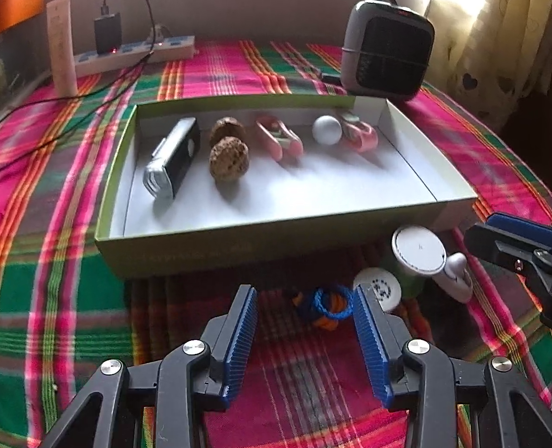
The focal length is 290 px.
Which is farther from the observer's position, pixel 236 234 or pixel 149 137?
pixel 149 137

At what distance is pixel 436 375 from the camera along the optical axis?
60 millimetres

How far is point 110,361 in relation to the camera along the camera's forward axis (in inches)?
2.76

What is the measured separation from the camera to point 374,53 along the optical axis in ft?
0.958

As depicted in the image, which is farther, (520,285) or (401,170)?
(401,170)

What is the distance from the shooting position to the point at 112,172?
15.2 centimetres

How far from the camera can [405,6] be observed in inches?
20.92

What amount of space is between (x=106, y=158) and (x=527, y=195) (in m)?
0.453

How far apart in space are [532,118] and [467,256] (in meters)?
1.018

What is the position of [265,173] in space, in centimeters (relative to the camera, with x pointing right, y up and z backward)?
(-0.8, 3.8, -21.4)

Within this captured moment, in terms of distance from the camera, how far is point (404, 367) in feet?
0.229

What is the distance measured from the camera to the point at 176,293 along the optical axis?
147 mm

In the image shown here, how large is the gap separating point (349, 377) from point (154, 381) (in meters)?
0.095

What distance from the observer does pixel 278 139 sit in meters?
0.222

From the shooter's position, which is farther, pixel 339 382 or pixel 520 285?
pixel 520 285

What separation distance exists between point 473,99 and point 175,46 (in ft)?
2.567

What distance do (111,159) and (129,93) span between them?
14.3 centimetres

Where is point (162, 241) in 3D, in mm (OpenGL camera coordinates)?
(-53, -8, -128)

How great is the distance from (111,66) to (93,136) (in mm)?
221

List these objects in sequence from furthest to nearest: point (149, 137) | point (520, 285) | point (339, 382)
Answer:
point (149, 137) > point (520, 285) > point (339, 382)

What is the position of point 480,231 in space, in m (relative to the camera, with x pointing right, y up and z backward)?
(0.107, -0.005, -0.124)

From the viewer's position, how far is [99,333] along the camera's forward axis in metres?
0.125

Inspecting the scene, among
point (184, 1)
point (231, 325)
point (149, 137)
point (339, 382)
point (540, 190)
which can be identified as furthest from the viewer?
point (184, 1)
